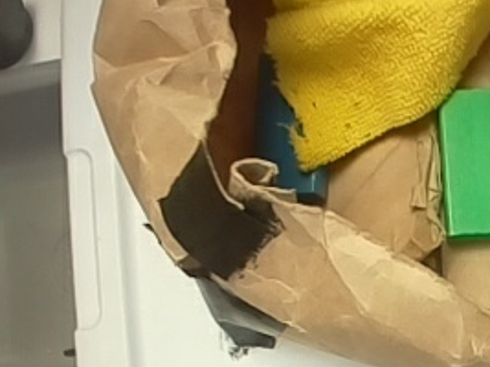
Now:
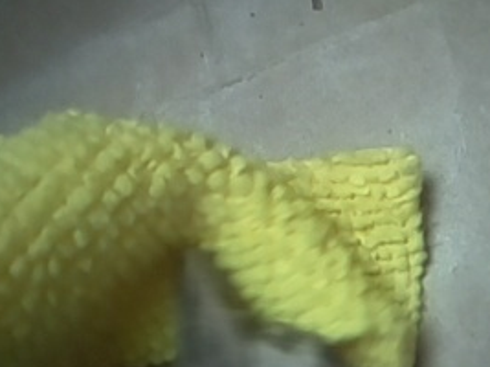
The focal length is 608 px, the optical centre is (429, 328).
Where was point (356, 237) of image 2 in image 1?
out of view
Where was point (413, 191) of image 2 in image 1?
out of view
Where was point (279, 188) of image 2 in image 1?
out of view
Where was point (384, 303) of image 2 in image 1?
out of view
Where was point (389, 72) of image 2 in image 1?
out of view
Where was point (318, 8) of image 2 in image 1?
out of view
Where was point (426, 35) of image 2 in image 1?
out of view
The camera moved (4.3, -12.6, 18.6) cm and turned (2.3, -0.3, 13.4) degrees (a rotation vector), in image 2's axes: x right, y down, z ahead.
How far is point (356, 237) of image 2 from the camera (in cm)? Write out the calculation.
Same point in image 1: out of view, so can't triangulate
Depth ~ 7.0 cm
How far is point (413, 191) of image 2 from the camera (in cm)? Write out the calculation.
Same point in image 1: out of view, so can't triangulate
Depth ~ 7.1 cm
